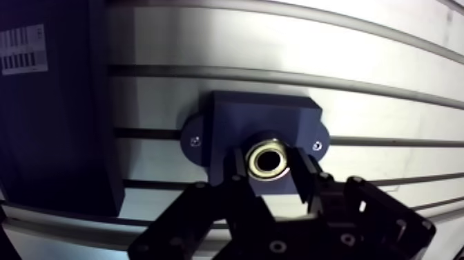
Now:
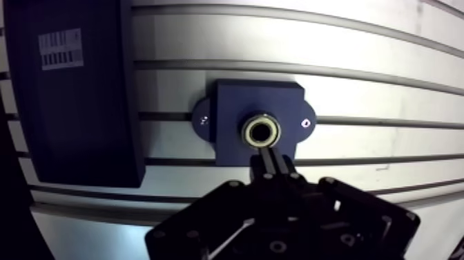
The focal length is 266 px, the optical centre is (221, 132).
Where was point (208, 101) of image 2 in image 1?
[201, 118]
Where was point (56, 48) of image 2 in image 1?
[17, 49]
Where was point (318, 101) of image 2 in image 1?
[331, 118]
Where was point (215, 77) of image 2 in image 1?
[210, 89]
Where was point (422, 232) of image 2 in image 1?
hidden
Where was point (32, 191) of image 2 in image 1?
[3, 206]
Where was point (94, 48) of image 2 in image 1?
[60, 49]
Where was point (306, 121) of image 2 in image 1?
[318, 144]
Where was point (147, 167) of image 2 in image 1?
[126, 190]
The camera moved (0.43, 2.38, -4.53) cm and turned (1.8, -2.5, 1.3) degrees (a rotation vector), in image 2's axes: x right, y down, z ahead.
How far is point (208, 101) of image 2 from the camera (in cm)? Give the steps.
Match in image 1: (201, 118)
Lens distortion: small
Corrected for the turn = (201, 118) rotated by (-1.8, 2.5, -1.3) degrees = (212, 127)
Shift in y = 127 - 101 = 26 px
Pixels from centre = 127 - 132 = -5 px
Depth = (focal length · move down - pixels from centre · move ahead) / shift = (266 · 2.38 - (-5) · (-4.53)) / 26 = (633.08 - 22.65) / 26 = 610.43 / 26 = 23.5 cm
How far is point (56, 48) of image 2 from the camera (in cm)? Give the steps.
Match in image 1: (17, 49)
Lens distortion: too large to triangulate
Depth by eye ≈ 20.6 cm
